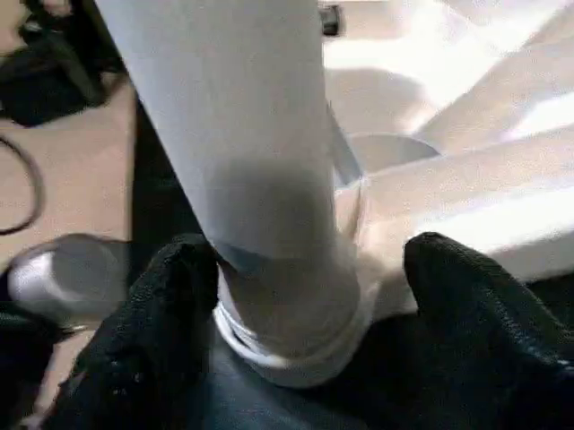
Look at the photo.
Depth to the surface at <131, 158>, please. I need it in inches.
11.7
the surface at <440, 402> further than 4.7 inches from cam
Yep
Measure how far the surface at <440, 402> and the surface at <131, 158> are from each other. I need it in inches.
11.0
